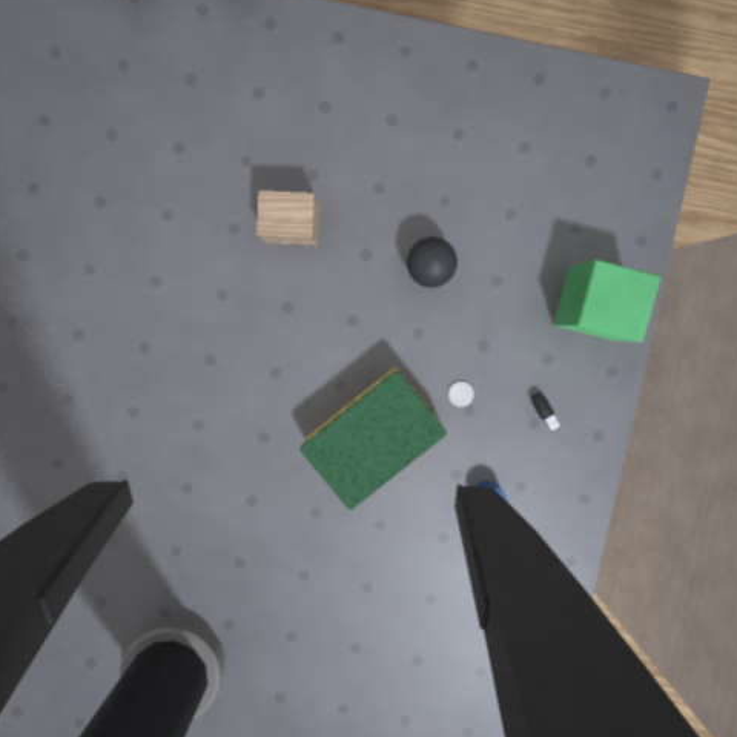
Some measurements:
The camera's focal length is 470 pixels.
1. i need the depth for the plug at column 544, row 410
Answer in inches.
approximately 16.5 inches
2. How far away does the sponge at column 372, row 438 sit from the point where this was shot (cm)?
approximately 39.9 centimeters
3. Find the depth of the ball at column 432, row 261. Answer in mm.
approximately 376 millimeters
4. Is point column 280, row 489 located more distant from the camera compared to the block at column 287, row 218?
yes
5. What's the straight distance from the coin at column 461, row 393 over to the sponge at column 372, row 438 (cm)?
approximately 9.3 centimeters
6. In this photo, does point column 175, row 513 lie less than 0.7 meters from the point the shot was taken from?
yes
